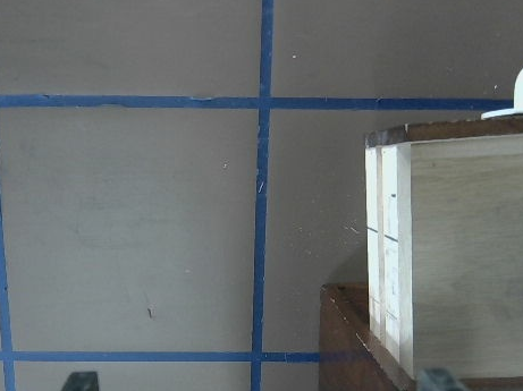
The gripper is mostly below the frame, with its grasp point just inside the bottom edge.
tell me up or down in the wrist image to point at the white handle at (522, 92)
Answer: In the picture, up.
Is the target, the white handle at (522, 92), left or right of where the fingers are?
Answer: The answer is right.
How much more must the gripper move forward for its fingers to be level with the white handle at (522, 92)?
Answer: It's 17.9 cm.
